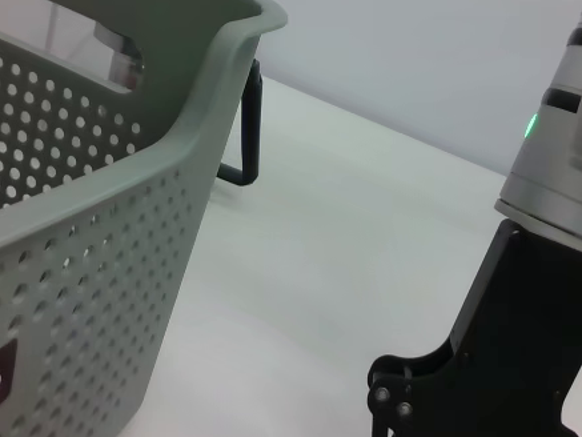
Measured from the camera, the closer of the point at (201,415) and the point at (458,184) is the point at (201,415).
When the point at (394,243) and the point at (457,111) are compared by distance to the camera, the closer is the point at (394,243).
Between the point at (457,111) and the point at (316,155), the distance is 8.2 inches.
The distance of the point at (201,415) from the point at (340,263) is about 8.2 inches.
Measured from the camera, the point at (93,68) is 23.4 inches away.
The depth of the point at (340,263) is 22.4 inches.
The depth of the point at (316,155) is 29.7 inches.
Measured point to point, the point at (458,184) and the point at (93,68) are 14.8 inches apart.
